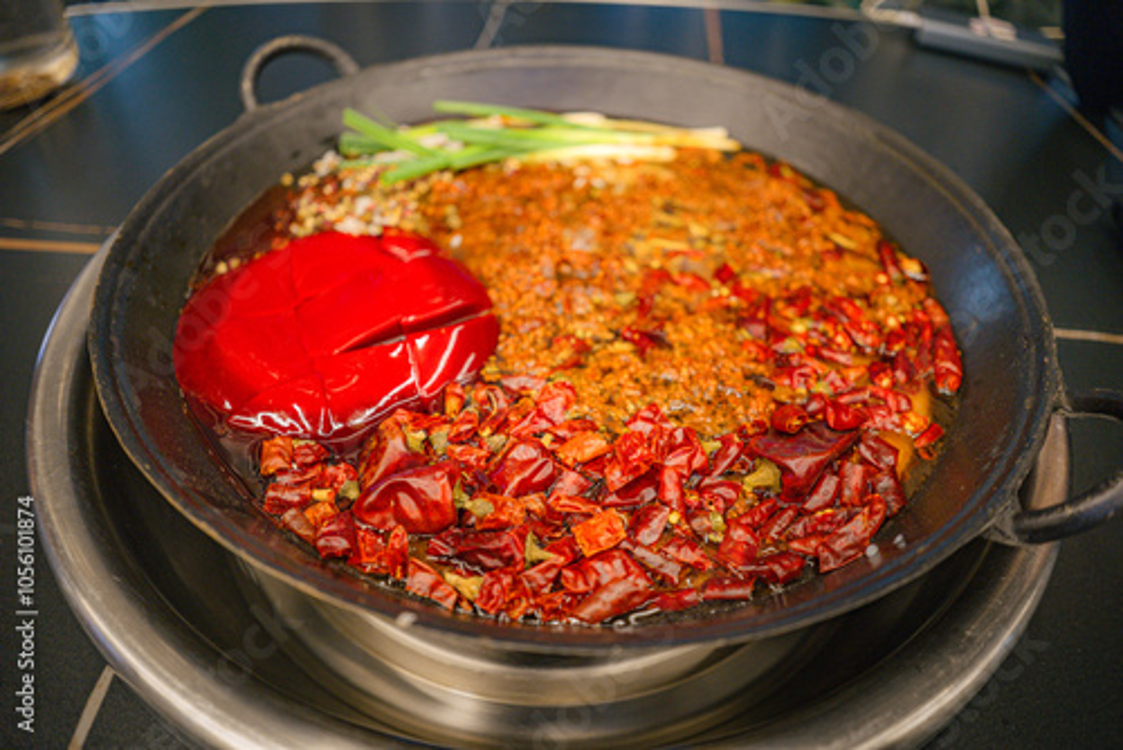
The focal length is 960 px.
Determine the physical width of the wok handle at column 286, row 48. 4.9 cm
Let me know the length of the red sauce block. 12.8 cm
camera to the red sauce block distance pls 38.1 cm
How far away from the viewer does the dried red chili pepper at column 802, row 454 sit? 35.6 cm
What's the dried red chili pepper at column 802, row 454's width? 2.1 cm
Depth of the wok handle at column 286, row 48 from the viewer? 46.3 cm
